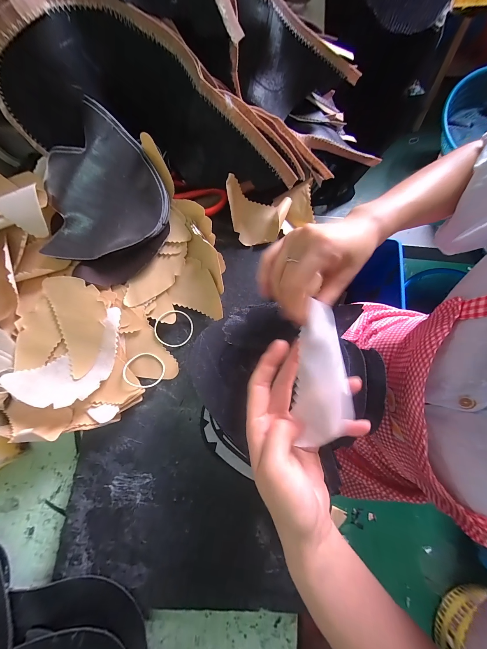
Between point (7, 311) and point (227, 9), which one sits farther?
point (7, 311)

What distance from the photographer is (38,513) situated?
0.298m

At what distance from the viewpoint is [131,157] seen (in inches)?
12.72

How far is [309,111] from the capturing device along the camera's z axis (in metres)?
0.420

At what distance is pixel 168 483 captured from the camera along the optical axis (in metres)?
0.292

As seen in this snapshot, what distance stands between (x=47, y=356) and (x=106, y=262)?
0.147 metres

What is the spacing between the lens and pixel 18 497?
0.995 ft

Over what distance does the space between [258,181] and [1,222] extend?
13.51 inches

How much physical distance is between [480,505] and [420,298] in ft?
3.750

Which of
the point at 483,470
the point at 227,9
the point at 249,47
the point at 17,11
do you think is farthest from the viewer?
the point at 249,47

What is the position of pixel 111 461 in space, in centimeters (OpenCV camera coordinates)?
(-16.6, 17.2, 29.5)

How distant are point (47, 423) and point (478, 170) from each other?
1.914 feet

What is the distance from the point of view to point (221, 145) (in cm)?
32.1

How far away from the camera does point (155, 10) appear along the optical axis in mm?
279

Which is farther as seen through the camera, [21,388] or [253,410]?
[21,388]

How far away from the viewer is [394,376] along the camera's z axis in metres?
0.298

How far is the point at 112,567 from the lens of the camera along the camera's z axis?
10.59 inches

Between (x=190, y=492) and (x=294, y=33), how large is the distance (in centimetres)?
64.9

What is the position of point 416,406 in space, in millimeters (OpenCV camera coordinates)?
(170, 81, 232)

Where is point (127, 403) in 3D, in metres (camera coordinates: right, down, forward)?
(-0.143, 0.098, 0.290)

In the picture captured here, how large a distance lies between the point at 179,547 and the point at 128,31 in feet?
2.065

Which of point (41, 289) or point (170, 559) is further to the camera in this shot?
point (41, 289)

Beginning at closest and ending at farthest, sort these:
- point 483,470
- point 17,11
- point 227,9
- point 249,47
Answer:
point 483,470, point 17,11, point 227,9, point 249,47
